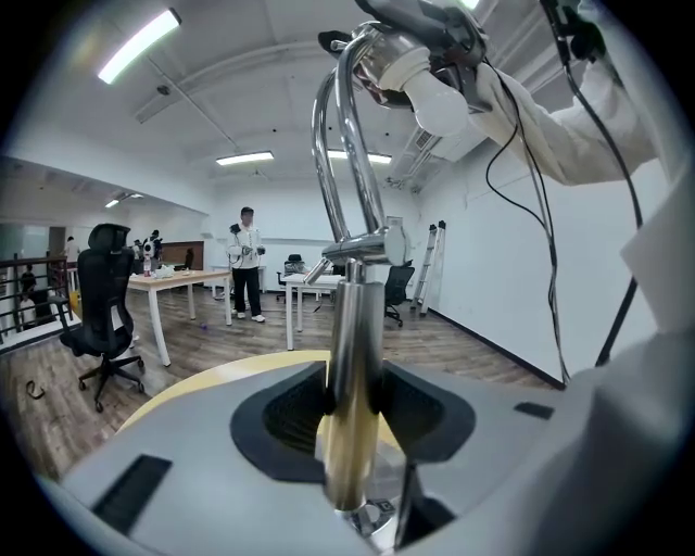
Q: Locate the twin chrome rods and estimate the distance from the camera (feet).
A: (337, 142), 9.1ft
